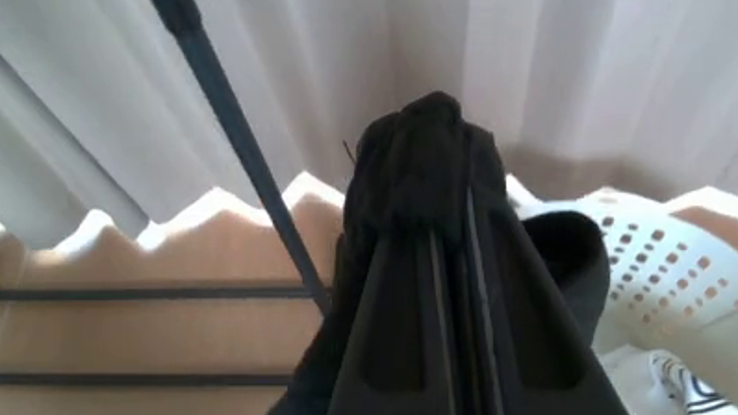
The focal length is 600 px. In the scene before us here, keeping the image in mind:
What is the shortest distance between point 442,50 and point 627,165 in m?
0.434

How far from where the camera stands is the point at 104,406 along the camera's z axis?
1085 millimetres

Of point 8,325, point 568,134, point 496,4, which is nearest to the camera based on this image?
point 496,4

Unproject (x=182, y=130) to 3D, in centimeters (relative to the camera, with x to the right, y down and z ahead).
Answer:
(-31.9, -13.2, 106.0)

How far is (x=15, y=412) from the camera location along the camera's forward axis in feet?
3.601

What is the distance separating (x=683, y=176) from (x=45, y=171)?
3.836 ft

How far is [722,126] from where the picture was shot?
3.066ft

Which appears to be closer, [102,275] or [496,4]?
[496,4]

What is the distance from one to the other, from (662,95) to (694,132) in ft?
0.427

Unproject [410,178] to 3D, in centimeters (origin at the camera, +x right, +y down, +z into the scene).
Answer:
(0.6, -0.4, 9.0)

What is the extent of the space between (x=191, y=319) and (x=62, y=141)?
39.3cm

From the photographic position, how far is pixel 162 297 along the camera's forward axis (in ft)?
3.864

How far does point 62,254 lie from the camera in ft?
4.141

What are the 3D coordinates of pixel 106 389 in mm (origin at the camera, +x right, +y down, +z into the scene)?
(-474, 333, 1101)

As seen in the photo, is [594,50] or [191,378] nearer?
[594,50]

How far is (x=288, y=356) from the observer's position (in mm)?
1095

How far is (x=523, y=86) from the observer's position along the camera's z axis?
886mm

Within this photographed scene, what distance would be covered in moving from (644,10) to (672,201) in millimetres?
547

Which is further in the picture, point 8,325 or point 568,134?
point 8,325

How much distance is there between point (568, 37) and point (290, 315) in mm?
689

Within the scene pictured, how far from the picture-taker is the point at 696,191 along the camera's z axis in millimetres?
1142

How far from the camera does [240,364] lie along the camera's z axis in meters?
1.097

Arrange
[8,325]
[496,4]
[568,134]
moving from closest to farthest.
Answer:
[496,4] < [568,134] < [8,325]
